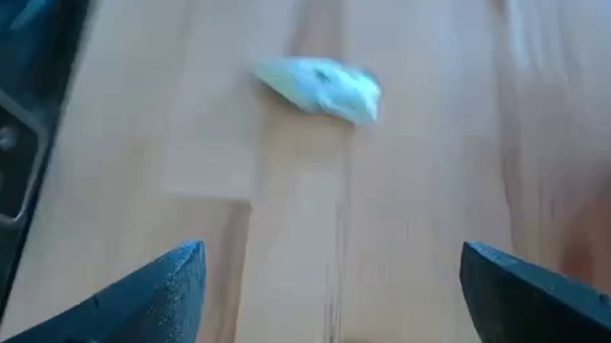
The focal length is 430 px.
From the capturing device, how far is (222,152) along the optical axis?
19.7cm

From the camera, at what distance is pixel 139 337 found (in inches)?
2.75

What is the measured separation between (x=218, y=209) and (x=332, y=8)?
0.122 m

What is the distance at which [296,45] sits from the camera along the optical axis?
0.720 feet

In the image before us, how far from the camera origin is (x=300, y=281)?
0.594 ft

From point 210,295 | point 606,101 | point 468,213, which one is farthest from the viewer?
point 606,101

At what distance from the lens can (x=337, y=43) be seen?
0.222 metres

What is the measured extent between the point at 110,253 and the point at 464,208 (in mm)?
157

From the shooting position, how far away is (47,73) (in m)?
0.200

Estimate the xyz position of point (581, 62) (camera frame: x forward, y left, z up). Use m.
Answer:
(0.234, -0.148, 0.058)

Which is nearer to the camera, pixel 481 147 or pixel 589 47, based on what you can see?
pixel 481 147

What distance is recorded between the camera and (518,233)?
19.8 cm

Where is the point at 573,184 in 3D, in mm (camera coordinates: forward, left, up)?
(209, -129, -7)

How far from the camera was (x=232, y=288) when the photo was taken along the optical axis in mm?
177

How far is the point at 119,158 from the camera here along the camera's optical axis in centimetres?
19.1

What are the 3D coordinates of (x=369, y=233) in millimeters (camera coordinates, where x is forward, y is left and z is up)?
(191, -28, -28)

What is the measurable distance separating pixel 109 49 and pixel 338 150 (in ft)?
0.400

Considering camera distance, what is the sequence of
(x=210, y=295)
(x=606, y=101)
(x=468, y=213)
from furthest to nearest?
1. (x=606, y=101)
2. (x=468, y=213)
3. (x=210, y=295)

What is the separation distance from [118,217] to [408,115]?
0.142 metres

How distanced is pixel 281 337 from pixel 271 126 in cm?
9.4

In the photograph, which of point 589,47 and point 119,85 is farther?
point 589,47

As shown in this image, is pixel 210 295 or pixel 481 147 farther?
pixel 481 147

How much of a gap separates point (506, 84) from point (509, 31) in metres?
0.034
